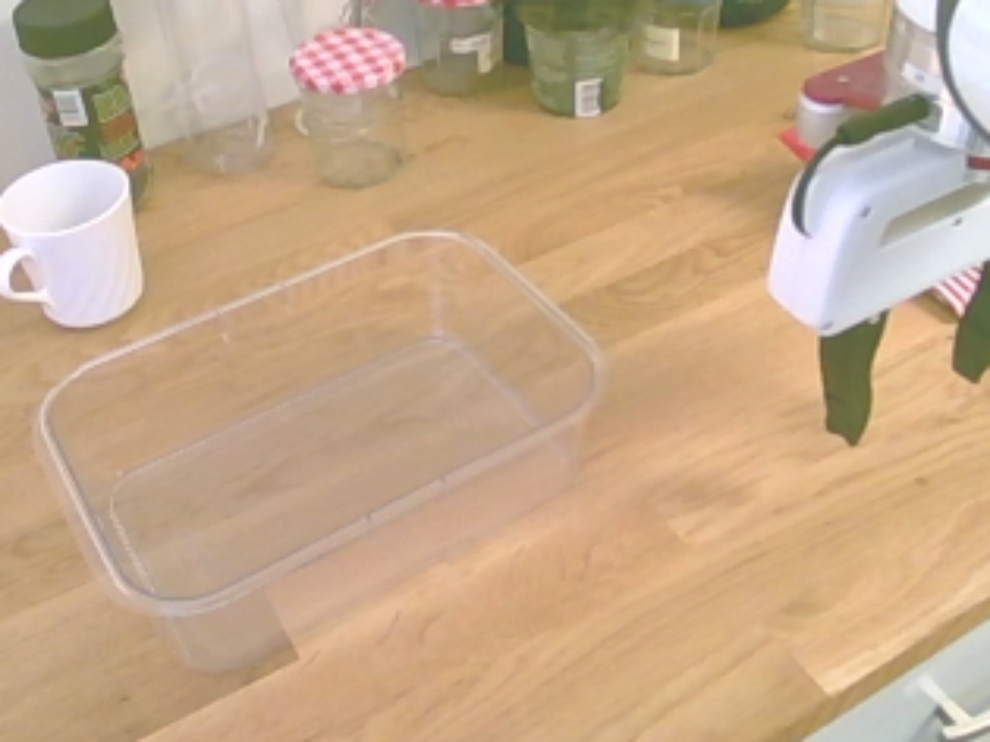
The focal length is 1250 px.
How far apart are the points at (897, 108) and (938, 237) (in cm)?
6.9
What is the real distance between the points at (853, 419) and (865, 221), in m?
0.139
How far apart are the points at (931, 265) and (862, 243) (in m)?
0.056
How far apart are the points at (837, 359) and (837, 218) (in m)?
0.115
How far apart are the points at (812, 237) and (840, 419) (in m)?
0.142
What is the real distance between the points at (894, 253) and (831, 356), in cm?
8.3
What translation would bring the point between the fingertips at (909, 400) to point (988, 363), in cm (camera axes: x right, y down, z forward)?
4.0, -1.9, 0.0
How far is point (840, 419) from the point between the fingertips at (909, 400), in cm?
4.9
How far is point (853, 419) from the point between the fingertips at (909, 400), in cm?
5.3
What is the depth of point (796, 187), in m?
0.508
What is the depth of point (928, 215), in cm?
53.8
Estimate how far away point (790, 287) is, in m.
0.538
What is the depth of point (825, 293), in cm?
52.4
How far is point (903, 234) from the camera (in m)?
0.531
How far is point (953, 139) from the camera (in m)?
0.512
